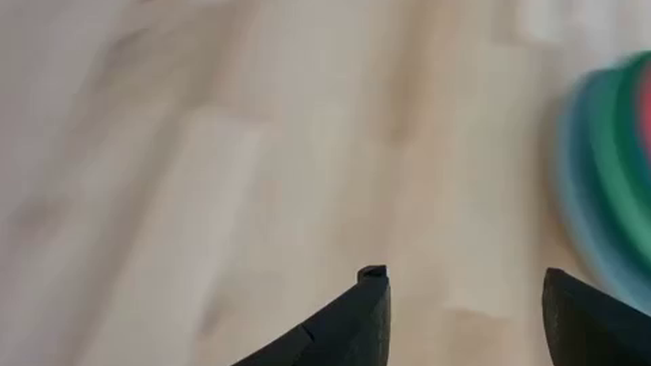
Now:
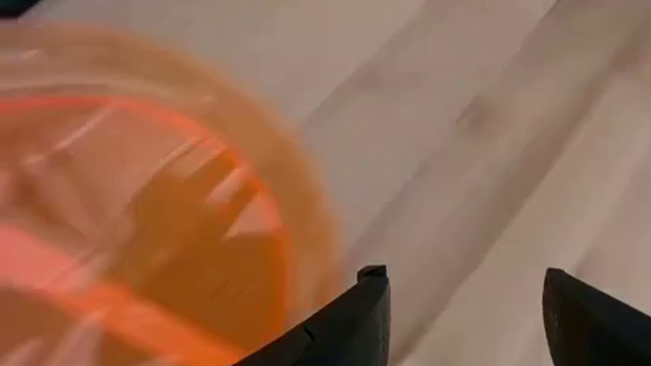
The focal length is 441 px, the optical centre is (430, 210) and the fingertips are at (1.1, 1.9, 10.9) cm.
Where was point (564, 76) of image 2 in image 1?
[130, 138]
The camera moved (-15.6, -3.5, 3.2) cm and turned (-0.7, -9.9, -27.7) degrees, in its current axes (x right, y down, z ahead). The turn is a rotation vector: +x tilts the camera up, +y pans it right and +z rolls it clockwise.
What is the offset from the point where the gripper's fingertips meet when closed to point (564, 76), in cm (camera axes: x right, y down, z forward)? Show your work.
Same point in image 1: (130, 138)
Lens distortion: small
Corrected for the turn = (130, 138) rotated by (0.7, 9.9, 27.7) degrees = (288, 35)
Parallax in x = 288 − 564 = -276 px
Pixels from centre = 288 − 430 = -142 px
Depth = (focal length × move right − pixels from centre × move ahead) ÷ parallax = (441 × (-15.6) − (-142) × 3.2) ÷ (-276) = (-6879.6 − (-454.4)) ÷ (-276) = -6425.2 ÷ (-276) = 23.3 cm
Right of the camera = (x − centre x) × depth ÷ focal length = (564 − 430) × 23.3 ÷ 441 = 7.1 cm
Down from the camera = (y − centre y) × depth ÷ focal length = (76 − 210) × 23.3 ÷ 441 = -7.1 cm
From the fingertips = (right, down, depth) − fingertips = (7.1, -7.1, 23.3) − (1.1, 1.9, 10.9) = (6.0, -9.0, 12.4) cm
Is that point where the fingertips would close? no
